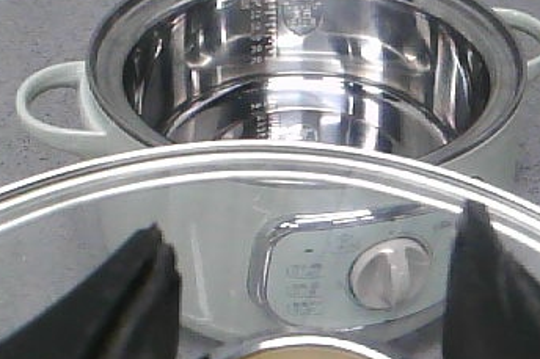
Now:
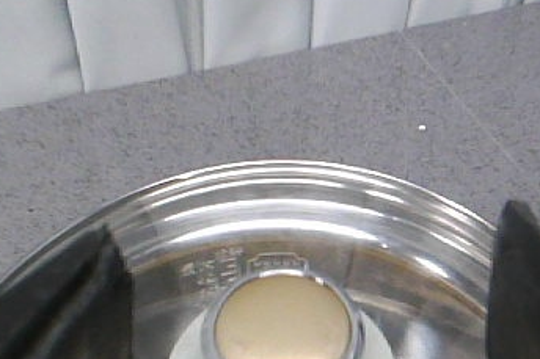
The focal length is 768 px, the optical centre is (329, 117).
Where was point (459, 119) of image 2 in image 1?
hidden
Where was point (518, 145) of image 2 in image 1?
hidden
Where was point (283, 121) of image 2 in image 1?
out of view
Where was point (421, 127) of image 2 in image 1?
hidden
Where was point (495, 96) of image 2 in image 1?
out of view
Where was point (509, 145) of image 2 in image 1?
hidden
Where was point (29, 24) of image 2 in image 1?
out of view
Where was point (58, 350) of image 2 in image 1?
on the gripper
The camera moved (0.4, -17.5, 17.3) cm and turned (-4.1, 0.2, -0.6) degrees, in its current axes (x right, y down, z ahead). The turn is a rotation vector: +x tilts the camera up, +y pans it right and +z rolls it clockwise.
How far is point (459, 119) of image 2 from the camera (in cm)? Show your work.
Match in image 1: hidden, so can't triangulate
Estimated depth ≈ 59.4 cm
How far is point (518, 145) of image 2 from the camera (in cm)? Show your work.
Match in image 1: hidden, so can't triangulate
Estimated depth ≈ 57.5 cm
